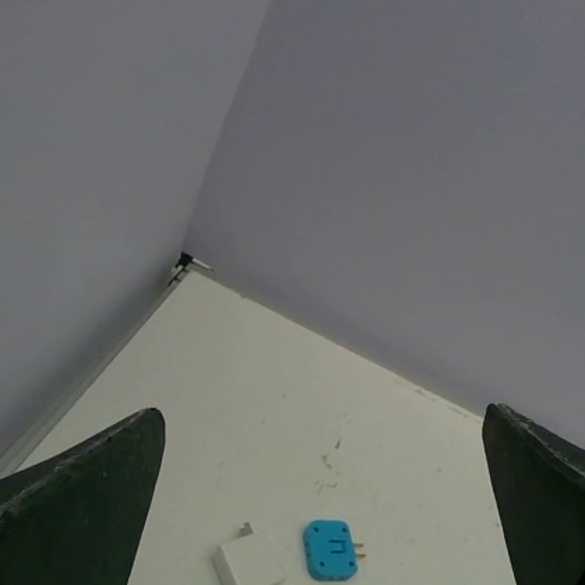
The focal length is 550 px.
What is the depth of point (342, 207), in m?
0.81
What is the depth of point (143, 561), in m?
0.52
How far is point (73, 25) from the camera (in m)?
0.34
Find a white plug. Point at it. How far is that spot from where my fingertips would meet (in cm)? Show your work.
Where the fingertips would meet: at (325, 415), depth: about 14.8 cm
White plug: at (245, 561), depth: about 54.0 cm
Forward = object depth - fingertip depth = 54.0 - 14.8 = 39.2 cm
Right of the fingertips: about -10.2 cm
Down from the fingertips: about 21.1 cm
Distance = sqrt(forward^2 + right^2 + down^2) = sqrt(39.2^2 + (-10.2)^2 + 21.1^2) = 45.7 cm
